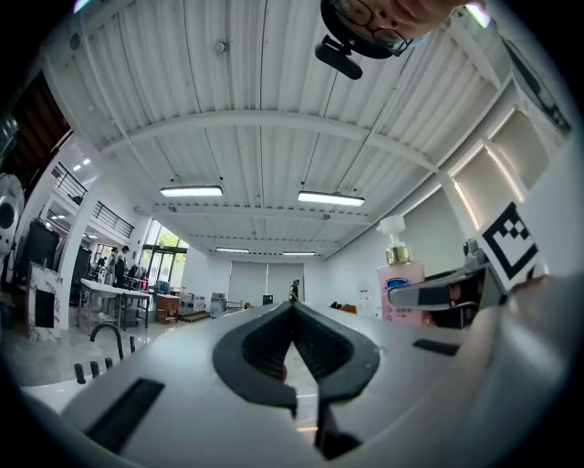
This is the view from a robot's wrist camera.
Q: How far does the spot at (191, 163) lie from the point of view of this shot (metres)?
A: around 1.75 m
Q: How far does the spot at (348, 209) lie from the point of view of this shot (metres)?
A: around 2.98 m
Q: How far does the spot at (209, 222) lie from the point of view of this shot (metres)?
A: around 3.52 m
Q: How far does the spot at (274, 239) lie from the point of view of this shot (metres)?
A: around 4.59 m
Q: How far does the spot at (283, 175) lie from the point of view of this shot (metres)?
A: around 2.12 m
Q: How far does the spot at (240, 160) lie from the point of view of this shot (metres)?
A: around 1.82 m
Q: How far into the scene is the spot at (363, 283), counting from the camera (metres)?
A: around 3.52 m
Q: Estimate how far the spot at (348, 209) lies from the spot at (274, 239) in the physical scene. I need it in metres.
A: around 2.57 m
